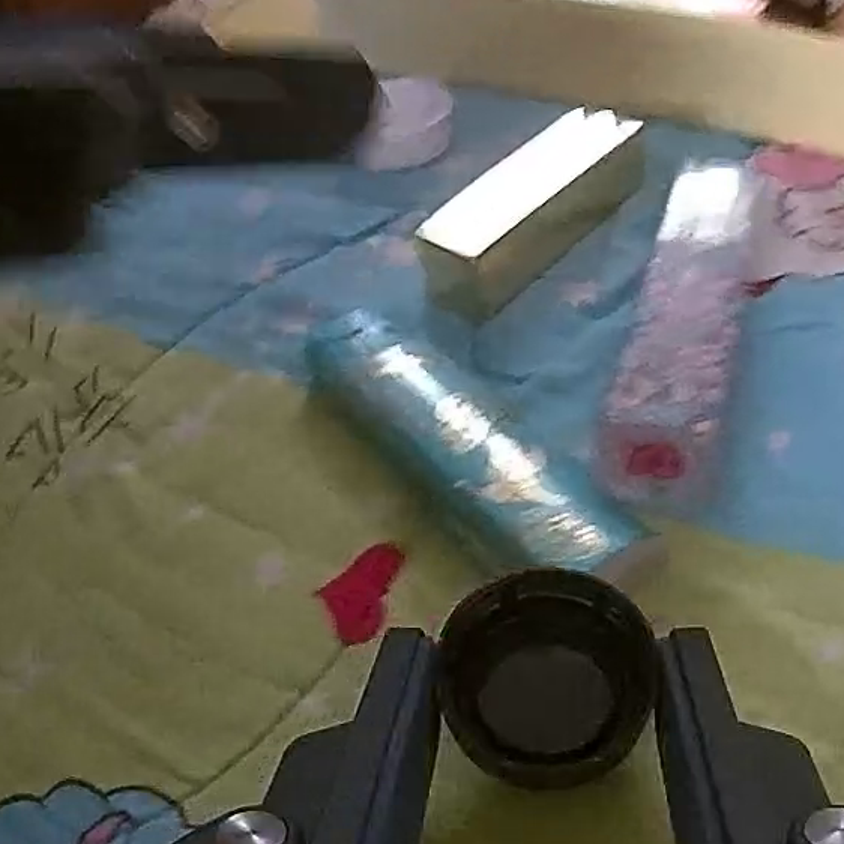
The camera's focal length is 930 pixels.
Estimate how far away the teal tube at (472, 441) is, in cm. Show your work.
Real span ~ 1.9 cm
Endpoints: (425, 492), (500, 413)
Span in the image = sqrt((500 - 425)**2 + (492 - 413)**2) = 109 px
Depth = focal length * real span / span in the image = 930 * 1.9 / 109 = 16.2 cm
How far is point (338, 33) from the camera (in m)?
0.26
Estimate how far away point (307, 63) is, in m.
0.12
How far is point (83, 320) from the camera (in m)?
0.20
